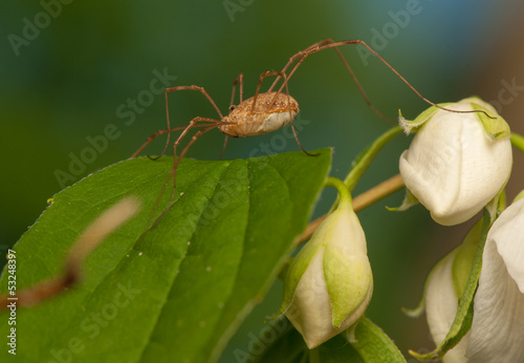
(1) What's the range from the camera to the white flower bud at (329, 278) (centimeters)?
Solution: Roughly 7.0 cm from the viewpoint.
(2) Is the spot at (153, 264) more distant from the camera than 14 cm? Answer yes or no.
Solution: No
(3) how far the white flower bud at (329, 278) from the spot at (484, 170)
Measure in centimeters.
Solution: 1.5 cm or so.
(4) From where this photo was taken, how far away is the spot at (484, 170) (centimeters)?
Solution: 7.2 cm from the camera.
